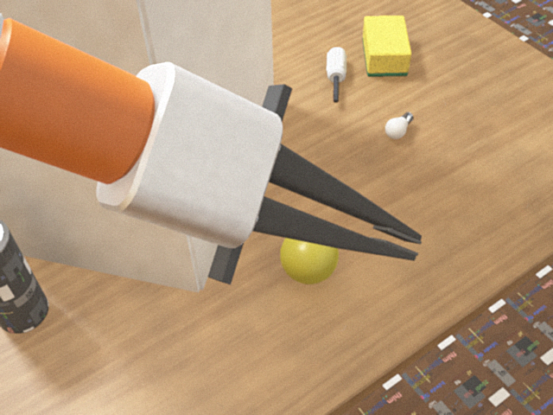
> please estimate depth for the screwdriver seen at (336,69)
No need to be exact.
899 mm
> please estimate depth for the bulb seen at (398,125)
No need to be exact.
829 mm
> please estimate depth for the sponge seen at (386,46)
No need to be exact.
904 mm
> please estimate depth for the spot at (8,171)
No need to be exact.
624 mm
> please estimate depth for the spot at (230,55)
No need to be exact.
655 mm
> please estimate depth for the spot at (136,369)
No need to be exact.
657 mm
> From the viewpoint of this shot, is the spot at (305,380) under 1600 mm away?
yes
> Next, the distance between the screwdriver seen at (336,69) and the sponge seen at (386,46). No need to be exact.
76 mm
